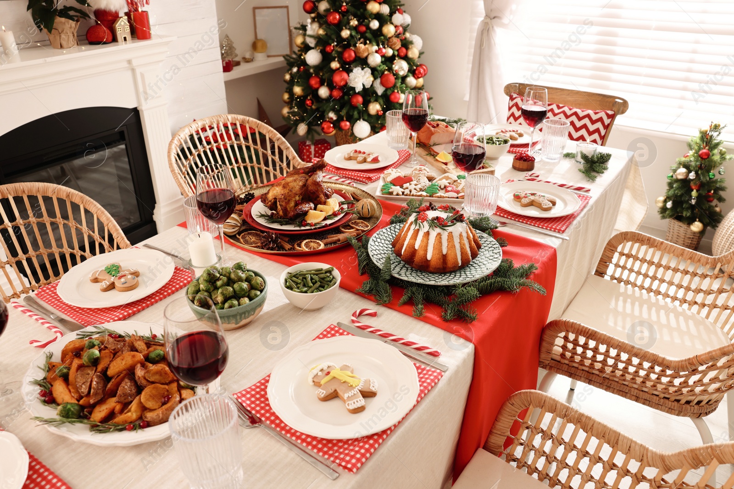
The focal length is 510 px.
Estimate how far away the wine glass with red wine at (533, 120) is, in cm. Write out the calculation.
Edges: (531, 86), (531, 155)
Real size parallel to the image plane: about 24.9 cm
Apparent size = 155 - 86 = 69 px
Distance = focal length * real size / apparent size = 510 * 24.9 / 69 = 184.0 cm
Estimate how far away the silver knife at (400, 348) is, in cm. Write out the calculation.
Edges: (338, 322), (447, 369)
Real size parallel to the image plane: about 22.8 cm
Apparent size = sqrt((447 - 338)^2 + (369 - 322)^2) = 119 px
Distance = focal length * real size / apparent size = 510 * 22.8 / 119 = 97.7 cm
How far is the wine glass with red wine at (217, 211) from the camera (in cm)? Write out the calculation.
Edges: (207, 164), (222, 251)
Real size parallel to the image plane: about 20.2 cm
Apparent size = sqrt((222 - 207)^2 + (251 - 164)^2) = 88 px
Distance = focal length * real size / apparent size = 510 * 20.2 / 88 = 117.1 cm
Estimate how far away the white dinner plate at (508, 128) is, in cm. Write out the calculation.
Edges: (484, 131), (530, 136)
Real size parallel to the image plane: about 19.7 cm
Apparent size = sqrt((530 - 484)^2 + (136 - 131)^2) = 46 px
Distance = focal length * real size / apparent size = 510 * 19.7 / 46 = 218.4 cm
